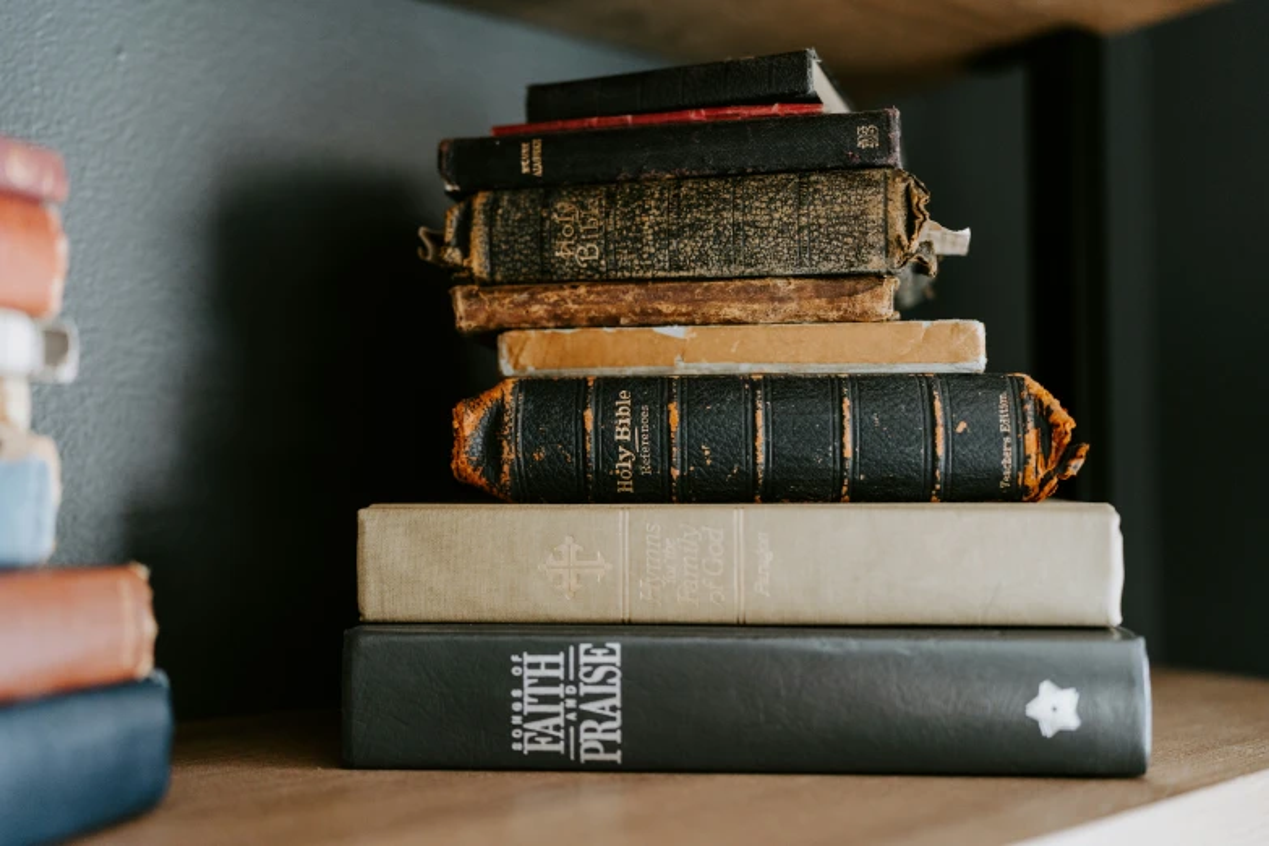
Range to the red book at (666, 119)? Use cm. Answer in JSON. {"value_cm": 50.6}
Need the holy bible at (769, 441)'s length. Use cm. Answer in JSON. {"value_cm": 17.3}
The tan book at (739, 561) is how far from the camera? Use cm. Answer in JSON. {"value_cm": 45.7}
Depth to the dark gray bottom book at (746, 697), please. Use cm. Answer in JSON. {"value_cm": 44.8}
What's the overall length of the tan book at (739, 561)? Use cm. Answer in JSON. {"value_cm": 20.3}
